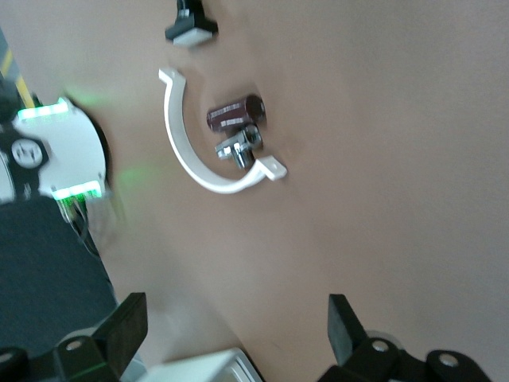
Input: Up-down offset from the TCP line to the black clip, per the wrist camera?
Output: up 22.0 cm
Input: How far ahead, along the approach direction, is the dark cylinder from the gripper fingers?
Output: 16.4 cm
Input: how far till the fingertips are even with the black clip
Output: 16.4 cm
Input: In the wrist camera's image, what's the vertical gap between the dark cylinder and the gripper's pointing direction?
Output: up 13.1 cm
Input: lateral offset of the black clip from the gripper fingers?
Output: left 5.7 cm
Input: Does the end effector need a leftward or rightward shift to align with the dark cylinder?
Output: left
